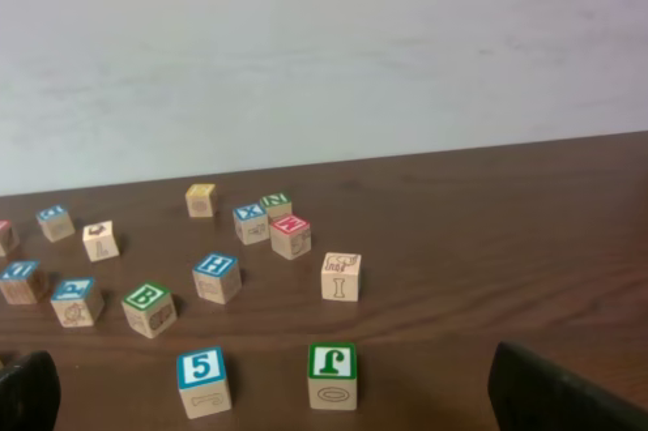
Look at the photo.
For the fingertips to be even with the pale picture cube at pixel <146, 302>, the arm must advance 21.2 cm.
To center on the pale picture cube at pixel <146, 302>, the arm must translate left.
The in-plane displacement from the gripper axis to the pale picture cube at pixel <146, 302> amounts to 9.7 cm left and 11.9 cm down.
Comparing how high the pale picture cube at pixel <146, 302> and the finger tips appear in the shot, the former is higher.
